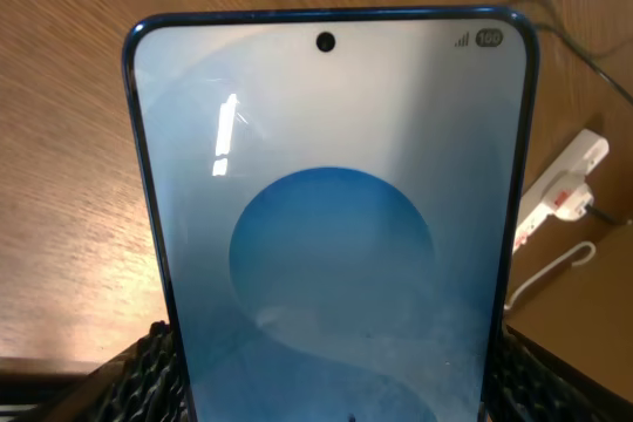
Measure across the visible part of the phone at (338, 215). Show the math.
Actual size ≈ 7.6 cm
Edges: (150, 215), (516, 215)
Apparent size = 516 − 150 = 366 px
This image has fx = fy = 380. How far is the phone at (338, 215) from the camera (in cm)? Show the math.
Depth = focal length × actual size ÷ apparent size = 380 × 7.6 ÷ 366 = 7.9 cm
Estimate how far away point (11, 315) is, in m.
0.246
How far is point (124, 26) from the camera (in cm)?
18.1
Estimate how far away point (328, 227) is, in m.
0.081
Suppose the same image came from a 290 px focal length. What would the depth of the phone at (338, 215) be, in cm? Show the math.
Depth = focal length × actual size ÷ apparent size = 290 × 7.6 ÷ 366 = 6.0 cm
